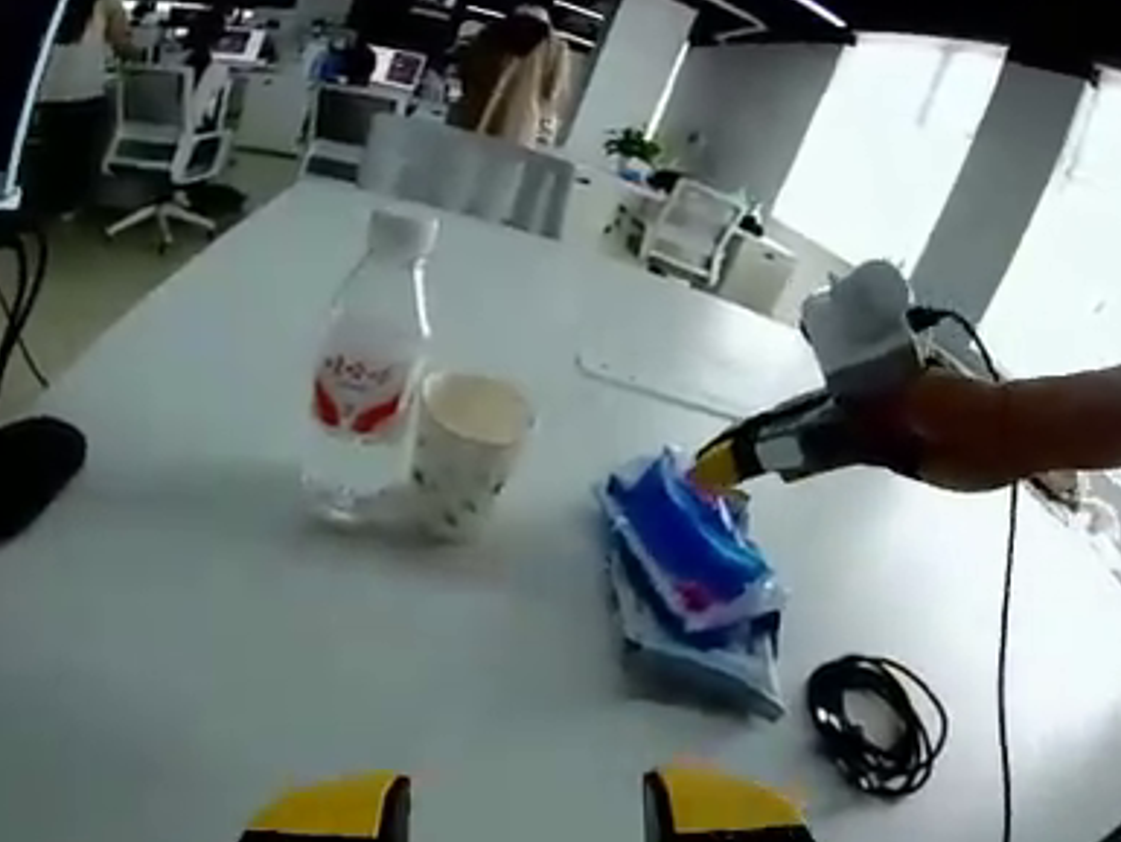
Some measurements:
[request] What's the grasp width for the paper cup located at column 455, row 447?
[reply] 53 mm.
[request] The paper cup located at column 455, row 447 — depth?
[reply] 311 mm.
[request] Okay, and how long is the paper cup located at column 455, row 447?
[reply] 98 mm.
